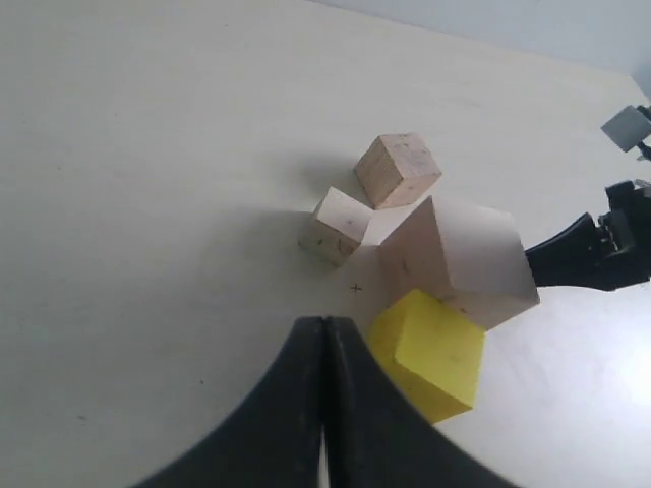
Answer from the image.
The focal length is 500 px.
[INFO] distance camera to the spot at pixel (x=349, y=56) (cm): 58.2
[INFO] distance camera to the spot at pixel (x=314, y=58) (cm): 55.2
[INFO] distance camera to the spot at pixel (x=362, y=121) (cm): 52.6
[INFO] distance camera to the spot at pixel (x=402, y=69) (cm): 61.3
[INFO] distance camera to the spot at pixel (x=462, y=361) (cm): 31.4
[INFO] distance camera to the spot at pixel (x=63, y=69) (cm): 40.3
